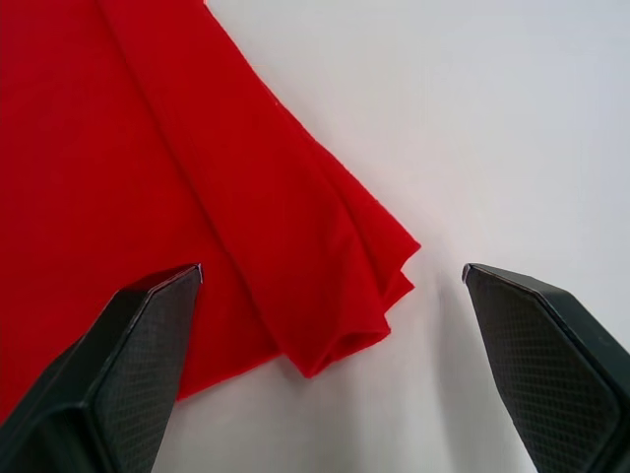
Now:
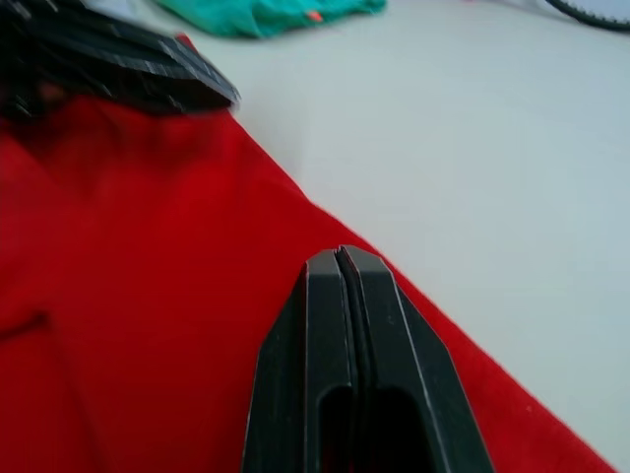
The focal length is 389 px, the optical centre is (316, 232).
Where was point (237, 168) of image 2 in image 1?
out of view
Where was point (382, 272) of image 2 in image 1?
on the gripper
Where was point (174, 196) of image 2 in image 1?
out of view
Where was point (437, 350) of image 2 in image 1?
on the gripper
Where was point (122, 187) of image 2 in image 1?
out of view
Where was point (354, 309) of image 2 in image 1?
on the gripper
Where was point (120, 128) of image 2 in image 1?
out of view
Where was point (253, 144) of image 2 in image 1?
out of view
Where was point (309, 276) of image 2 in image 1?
on the gripper
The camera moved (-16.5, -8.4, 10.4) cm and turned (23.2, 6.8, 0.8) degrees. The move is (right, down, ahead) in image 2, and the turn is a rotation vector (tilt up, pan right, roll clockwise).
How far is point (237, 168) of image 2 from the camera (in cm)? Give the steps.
Same point in image 1: out of view, so can't triangulate
Estimated depth ≈ 15.7 cm
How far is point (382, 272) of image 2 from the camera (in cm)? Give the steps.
Same point in image 1: it moves with the camera, so can't triangulate
Estimated depth ≈ 7.6 cm
